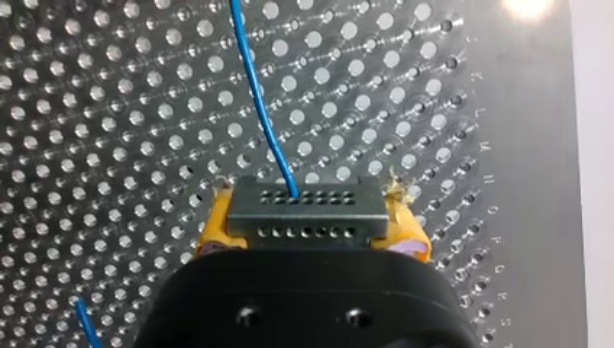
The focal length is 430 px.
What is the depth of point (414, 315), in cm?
7.4
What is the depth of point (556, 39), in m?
0.228
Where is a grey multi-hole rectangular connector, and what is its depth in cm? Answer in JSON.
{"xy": [335, 218], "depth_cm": 11.7}
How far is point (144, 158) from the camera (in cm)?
28.4
